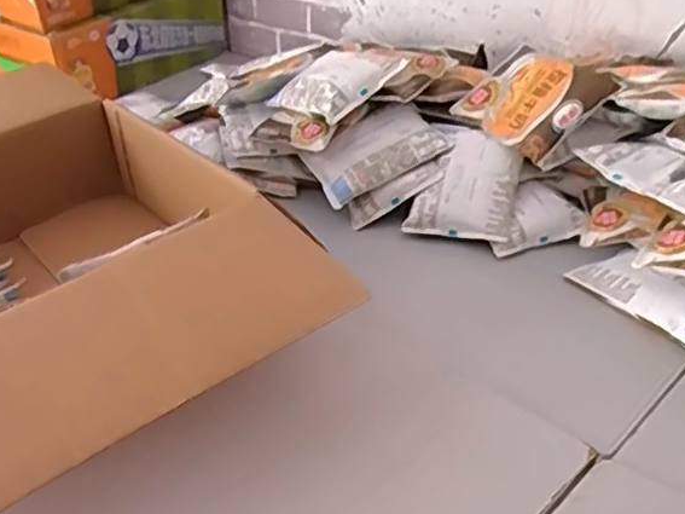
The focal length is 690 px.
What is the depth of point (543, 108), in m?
0.643
